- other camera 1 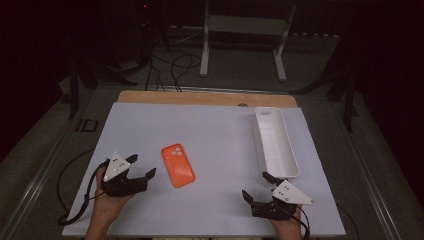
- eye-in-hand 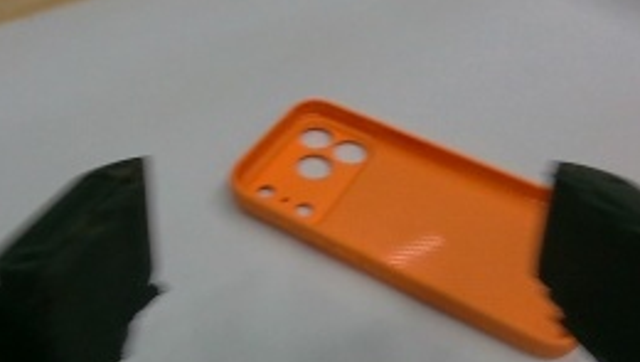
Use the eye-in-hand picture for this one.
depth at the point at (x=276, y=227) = 23 cm
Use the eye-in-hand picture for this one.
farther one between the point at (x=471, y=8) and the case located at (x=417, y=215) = The point at (x=471, y=8)
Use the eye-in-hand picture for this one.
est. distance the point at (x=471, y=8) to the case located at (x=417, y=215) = 19 cm
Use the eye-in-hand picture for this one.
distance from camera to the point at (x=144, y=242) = 9 cm
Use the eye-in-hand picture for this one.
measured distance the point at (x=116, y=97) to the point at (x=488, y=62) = 22 cm
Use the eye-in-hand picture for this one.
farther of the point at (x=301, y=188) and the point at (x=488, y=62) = The point at (x=488, y=62)
